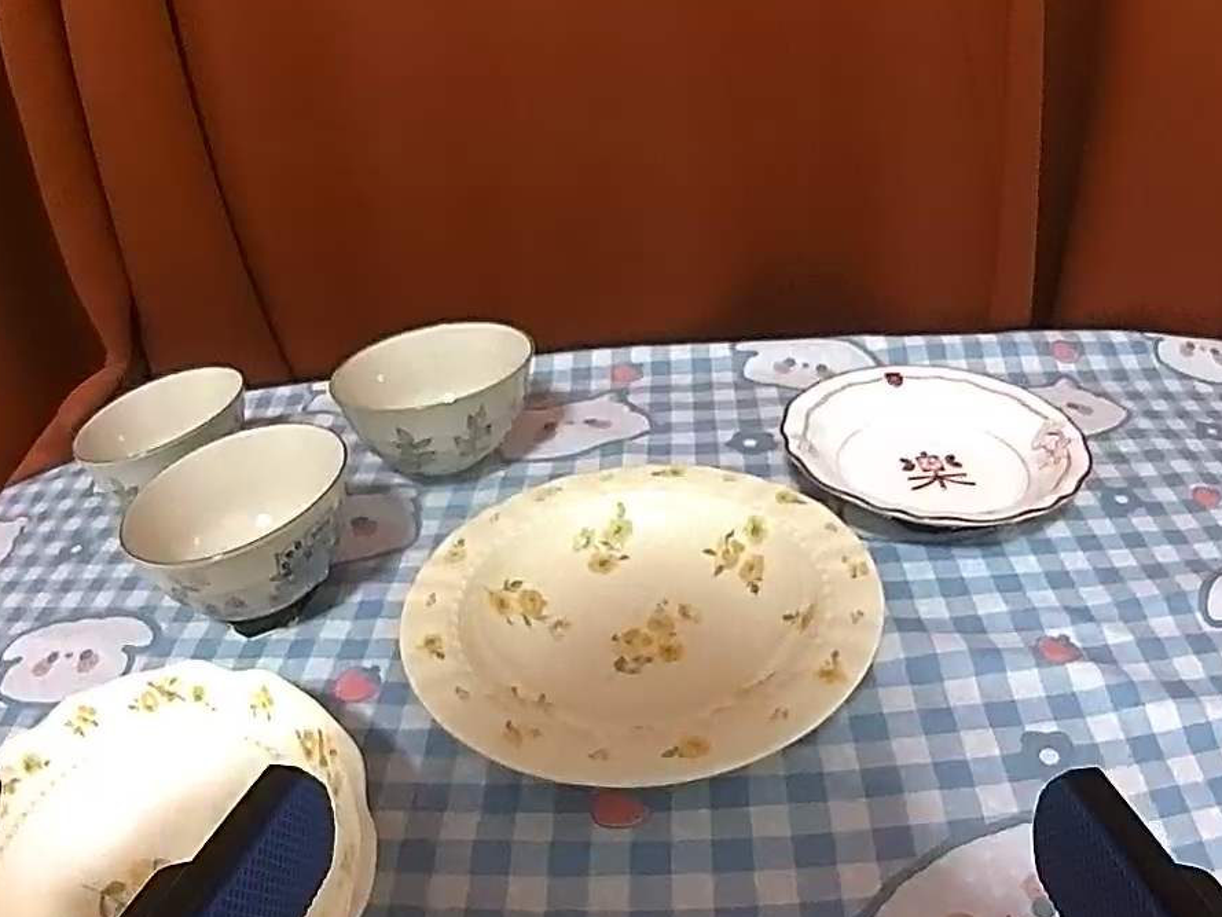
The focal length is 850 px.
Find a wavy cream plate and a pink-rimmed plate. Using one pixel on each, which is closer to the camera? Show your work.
Wavy cream plate: at (630, 624), depth: about 38.5 cm
Pink-rimmed plate: at (920, 444), depth: about 50.1 cm
Depths: 38.5 < 50.1
Answer: wavy cream plate
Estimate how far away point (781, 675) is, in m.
0.325
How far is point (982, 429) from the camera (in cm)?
50.8
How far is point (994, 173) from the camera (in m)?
0.548
